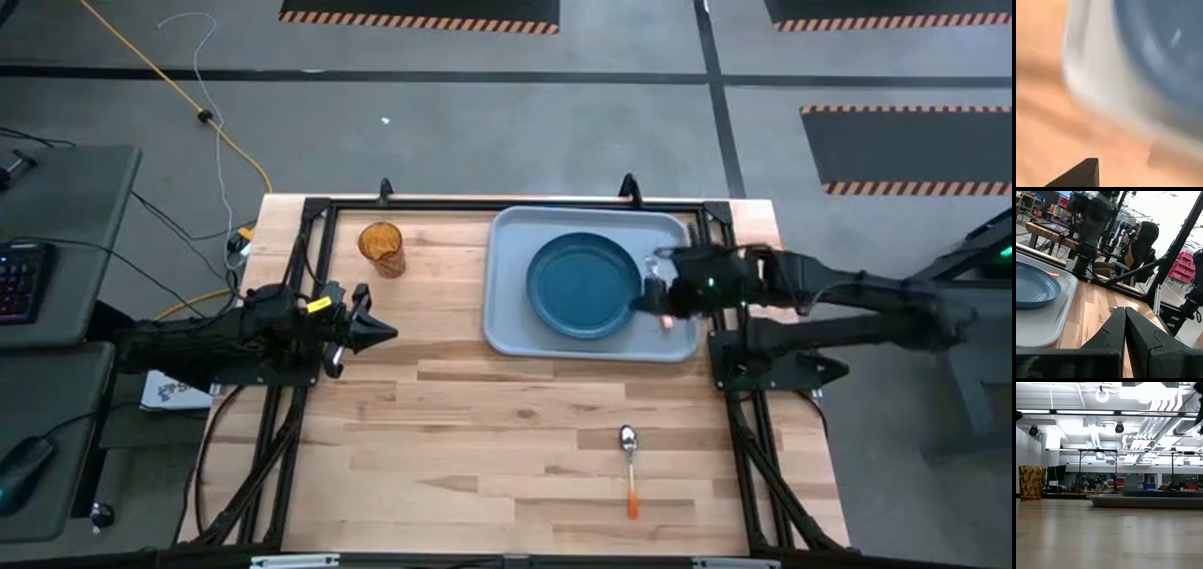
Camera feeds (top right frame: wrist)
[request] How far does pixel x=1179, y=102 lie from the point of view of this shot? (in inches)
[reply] approximately 12.3 inches
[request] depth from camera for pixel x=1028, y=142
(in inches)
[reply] approximately 20.0 inches
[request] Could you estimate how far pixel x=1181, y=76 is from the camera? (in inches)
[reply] approximately 12.3 inches
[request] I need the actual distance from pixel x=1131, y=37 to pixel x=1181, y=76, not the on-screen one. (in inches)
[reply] approximately 3.0 inches
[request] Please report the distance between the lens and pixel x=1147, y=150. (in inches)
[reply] approximately 13.6 inches
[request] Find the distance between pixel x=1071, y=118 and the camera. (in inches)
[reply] approximately 17.0 inches
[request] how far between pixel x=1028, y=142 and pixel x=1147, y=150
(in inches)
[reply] approximately 9.2 inches
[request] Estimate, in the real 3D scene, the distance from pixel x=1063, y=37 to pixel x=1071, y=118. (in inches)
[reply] approximately 4.1 inches
